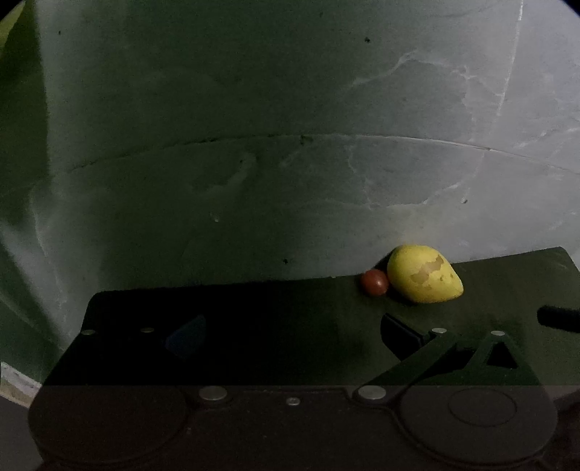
(1) Distance from camera: which is greater, the spot at x=74, y=305 or the spot at x=403, y=219?
Solution: I'd go with the spot at x=74, y=305.
(2) Does the gap between the lens and the spot at x=201, y=41 exceed 5 cm?
Solution: yes
(3) How far into the scene is the spot at x=353, y=357, counting from the camera?
Solution: I'd say 19.4 cm.
(4) Measure the straight-line distance from the spot at x=262, y=49 to the spot at x=138, y=250.
Solution: About 16.8 cm apart.
